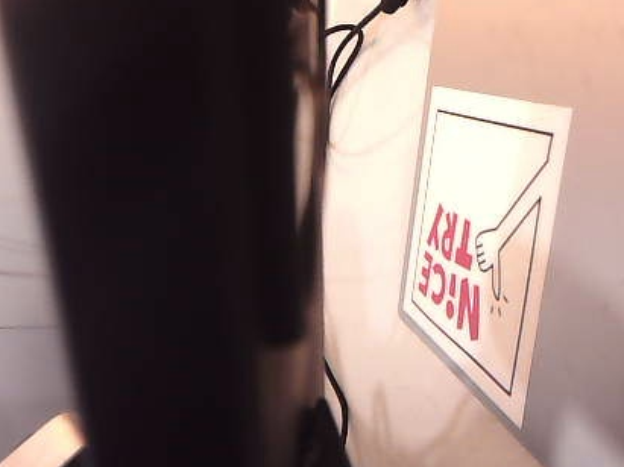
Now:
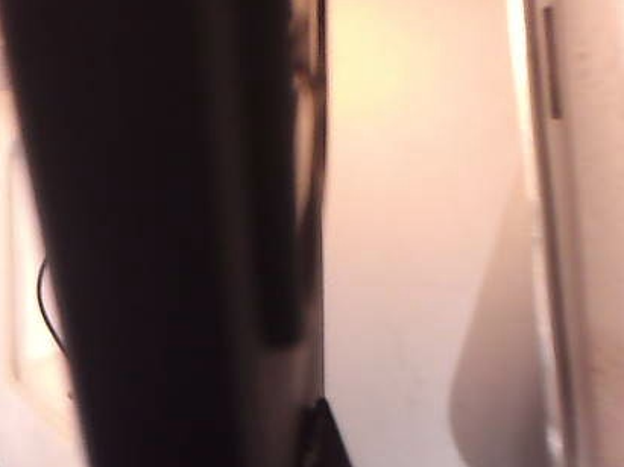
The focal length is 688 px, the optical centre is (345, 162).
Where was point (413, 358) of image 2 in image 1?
out of view
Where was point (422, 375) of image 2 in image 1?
out of view
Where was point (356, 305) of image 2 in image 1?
out of view
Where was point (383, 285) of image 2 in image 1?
out of view
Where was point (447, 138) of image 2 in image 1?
out of view
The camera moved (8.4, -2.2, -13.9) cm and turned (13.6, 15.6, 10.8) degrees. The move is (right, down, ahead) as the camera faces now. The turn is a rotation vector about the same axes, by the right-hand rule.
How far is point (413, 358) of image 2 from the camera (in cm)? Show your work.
Match in image 1: out of view, so can't triangulate
Depth ≈ 18.4 cm
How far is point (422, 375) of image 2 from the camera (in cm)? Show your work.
Match in image 1: out of view, so can't triangulate
Depth ≈ 18.1 cm
